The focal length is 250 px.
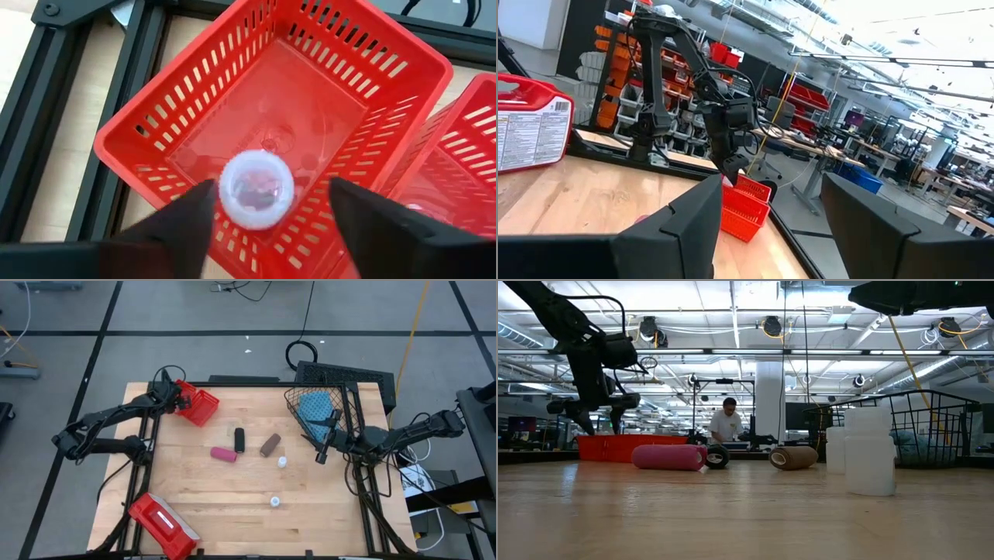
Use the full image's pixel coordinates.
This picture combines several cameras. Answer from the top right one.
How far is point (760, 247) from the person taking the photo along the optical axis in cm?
55.8

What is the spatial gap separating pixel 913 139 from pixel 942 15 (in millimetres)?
2304

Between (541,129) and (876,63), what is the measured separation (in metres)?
5.97

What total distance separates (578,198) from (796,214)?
8.662ft

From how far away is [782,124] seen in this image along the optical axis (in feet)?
11.16

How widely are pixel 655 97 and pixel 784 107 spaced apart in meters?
3.16

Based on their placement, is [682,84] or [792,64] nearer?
[682,84]

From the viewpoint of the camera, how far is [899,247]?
59 mm

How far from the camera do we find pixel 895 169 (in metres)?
5.06

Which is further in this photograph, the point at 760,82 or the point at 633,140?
the point at 760,82

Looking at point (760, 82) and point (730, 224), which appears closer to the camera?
point (730, 224)

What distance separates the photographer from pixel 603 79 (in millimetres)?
2449

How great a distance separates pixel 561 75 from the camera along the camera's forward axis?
328.1cm

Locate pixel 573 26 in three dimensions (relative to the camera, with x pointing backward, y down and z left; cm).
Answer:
(-322.3, -150.2, 226.5)

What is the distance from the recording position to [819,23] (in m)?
5.12

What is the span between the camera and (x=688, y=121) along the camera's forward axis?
7.885 feet

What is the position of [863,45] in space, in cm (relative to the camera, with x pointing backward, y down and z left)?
(-514.0, -200.1, -238.3)

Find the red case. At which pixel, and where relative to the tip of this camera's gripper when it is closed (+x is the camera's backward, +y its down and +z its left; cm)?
(529, 127), offset (-36.3, -4.7, 42.5)
